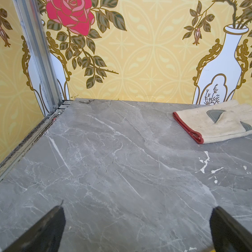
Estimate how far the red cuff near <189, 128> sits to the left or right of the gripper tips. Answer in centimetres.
13.1 cm to the right.
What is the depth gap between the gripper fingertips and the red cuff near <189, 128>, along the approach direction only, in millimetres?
Approximately 264 mm.
